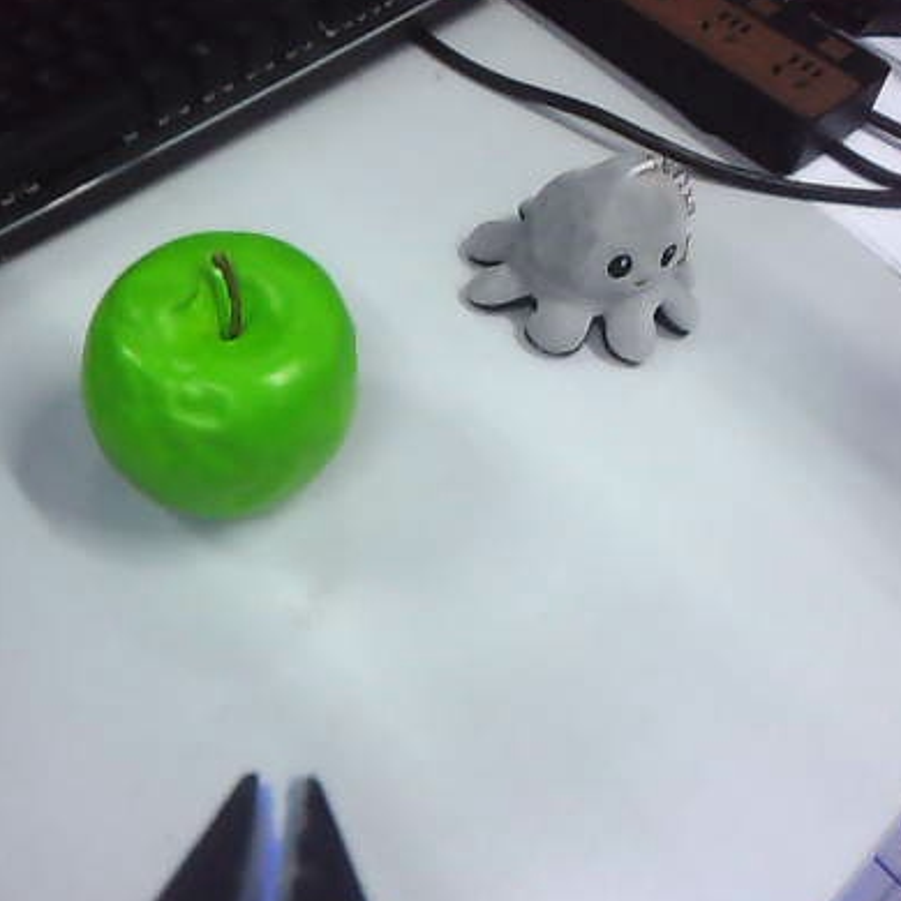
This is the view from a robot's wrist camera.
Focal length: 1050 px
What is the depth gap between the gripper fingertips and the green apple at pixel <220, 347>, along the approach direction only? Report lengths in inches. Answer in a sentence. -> In the gripper's forward direction, the gap from the tips to the green apple at pixel <220, 347> measures 7.3 inches.
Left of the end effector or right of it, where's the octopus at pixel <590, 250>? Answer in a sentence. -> The side of the gripper that the octopus at pixel <590, 250> is on is the right.
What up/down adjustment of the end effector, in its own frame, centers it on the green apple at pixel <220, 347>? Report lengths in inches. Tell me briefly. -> The gripper should go 2.0 inches down.
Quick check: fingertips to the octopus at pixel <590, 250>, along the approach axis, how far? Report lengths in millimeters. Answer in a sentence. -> The approach-axis offset between the TCP and the octopus at pixel <590, 250> is 286 millimeters.
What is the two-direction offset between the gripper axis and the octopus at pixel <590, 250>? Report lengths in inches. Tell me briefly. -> Go 3.2 inches right and 2.5 inches down.
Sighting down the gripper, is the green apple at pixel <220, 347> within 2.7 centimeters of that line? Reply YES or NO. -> NO
